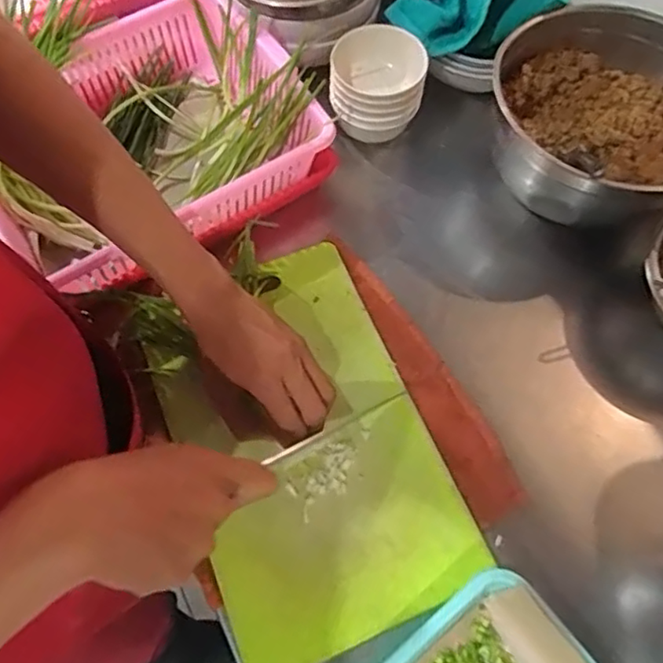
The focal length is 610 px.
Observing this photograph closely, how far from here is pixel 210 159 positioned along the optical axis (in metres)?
0.63

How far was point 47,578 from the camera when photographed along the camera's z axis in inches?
11.77

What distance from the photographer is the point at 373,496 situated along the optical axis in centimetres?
50.4

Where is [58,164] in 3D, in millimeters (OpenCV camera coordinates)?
(-188, -115, 406)

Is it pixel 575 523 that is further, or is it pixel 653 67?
pixel 653 67

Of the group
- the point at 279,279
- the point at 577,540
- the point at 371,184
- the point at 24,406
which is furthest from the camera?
the point at 371,184

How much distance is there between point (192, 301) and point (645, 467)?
0.48 m

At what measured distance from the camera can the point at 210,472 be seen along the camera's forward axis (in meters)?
0.36

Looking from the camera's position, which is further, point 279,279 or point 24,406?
point 279,279

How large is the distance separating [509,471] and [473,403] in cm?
6.4

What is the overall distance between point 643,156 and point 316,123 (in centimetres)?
31.4

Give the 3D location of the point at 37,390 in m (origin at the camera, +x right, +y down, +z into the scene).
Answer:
(-0.175, 0.035, 0.355)

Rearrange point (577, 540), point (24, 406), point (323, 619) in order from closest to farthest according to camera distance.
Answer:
point (24, 406), point (323, 619), point (577, 540)

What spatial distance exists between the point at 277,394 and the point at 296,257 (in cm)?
17.4

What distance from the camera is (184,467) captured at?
1.172 ft

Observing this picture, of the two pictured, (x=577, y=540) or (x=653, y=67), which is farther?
(x=653, y=67)

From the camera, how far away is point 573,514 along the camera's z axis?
52.7cm

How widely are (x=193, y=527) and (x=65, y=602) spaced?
0.17 metres

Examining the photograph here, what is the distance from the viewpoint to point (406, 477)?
20.21 inches

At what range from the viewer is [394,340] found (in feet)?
1.85

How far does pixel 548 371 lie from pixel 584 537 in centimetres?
14.4

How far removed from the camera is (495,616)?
0.48 meters

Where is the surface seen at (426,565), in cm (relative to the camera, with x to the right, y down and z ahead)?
(7.2, 18.0, 48.3)
